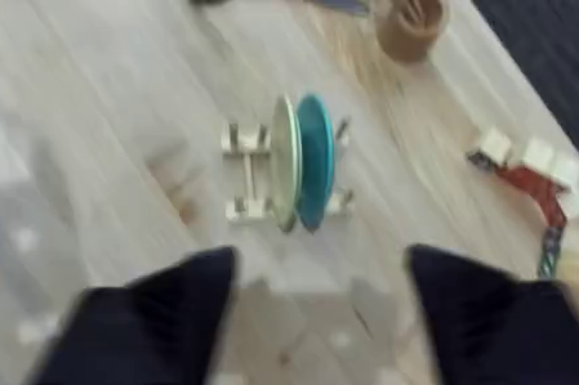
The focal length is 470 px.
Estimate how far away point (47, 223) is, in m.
0.435
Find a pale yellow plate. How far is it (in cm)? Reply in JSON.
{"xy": [285, 162], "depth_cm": 37.5}
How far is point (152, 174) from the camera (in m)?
0.456
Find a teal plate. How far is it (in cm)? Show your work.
Pixel: (314, 157)
Endpoints: (314, 229), (316, 97)
Apparent size = sqrt((316 - 314)^2 + (229 - 97)^2) = 132 px
Actual size: about 11.3 cm
Distance from the camera = focal length * actual size / apparent size = 470 * 11.3 / 132 = 40.2 cm
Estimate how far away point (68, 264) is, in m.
0.433
